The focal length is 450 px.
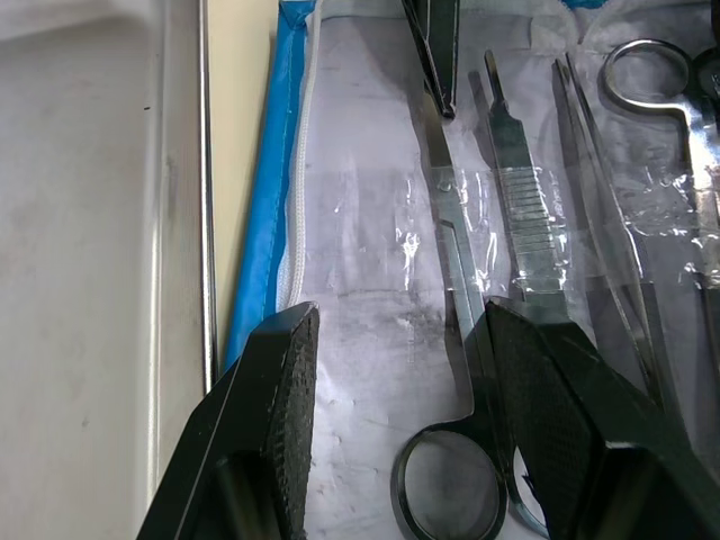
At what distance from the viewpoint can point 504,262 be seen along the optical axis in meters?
0.108

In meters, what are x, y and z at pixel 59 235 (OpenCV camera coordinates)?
(-0.096, -0.011, 0.139)

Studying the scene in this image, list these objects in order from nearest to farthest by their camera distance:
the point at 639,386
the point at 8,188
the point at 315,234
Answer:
the point at 639,386 < the point at 315,234 < the point at 8,188

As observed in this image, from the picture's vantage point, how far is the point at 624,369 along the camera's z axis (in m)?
0.098

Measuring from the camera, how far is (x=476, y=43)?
13.4 cm

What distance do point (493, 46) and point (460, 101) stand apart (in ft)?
0.078

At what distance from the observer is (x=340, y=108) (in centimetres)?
13.1

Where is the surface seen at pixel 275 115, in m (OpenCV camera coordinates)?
(-0.025, -0.044, 0.127)

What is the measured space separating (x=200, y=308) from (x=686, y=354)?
108 millimetres

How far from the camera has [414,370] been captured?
0.337ft

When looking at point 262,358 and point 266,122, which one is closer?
point 262,358

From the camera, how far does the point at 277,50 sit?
13.8cm

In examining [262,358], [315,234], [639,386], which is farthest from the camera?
[315,234]

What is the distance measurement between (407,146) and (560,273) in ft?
0.172

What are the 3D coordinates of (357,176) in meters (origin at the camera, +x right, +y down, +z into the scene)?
(-0.001, -0.026, 0.123)

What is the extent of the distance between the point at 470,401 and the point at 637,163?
0.257 ft

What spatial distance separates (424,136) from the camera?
123mm

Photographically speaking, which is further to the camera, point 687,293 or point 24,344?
point 24,344

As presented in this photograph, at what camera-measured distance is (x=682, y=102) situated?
0.120 metres

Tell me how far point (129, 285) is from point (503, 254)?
0.104 metres

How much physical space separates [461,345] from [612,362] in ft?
0.112

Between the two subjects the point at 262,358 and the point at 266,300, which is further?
the point at 266,300

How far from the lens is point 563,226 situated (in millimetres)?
111
